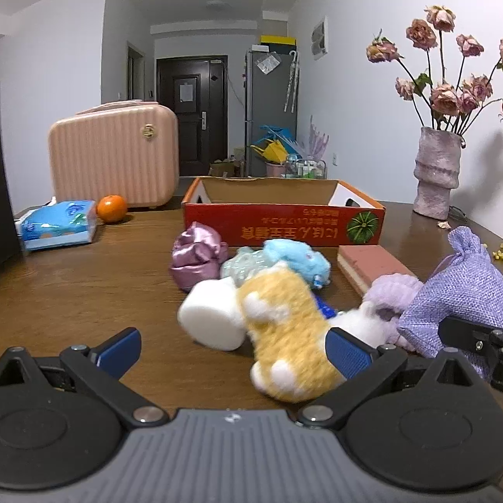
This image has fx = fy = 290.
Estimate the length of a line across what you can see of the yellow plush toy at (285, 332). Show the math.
True size: about 5.4 cm
Endpoints: (253, 342), (327, 321)
Size in pixels = sqrt((327 - 253)^2 + (342 - 321)^2) = 77 px
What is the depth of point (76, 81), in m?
2.120
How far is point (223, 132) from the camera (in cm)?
451.6
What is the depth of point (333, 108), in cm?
182.1
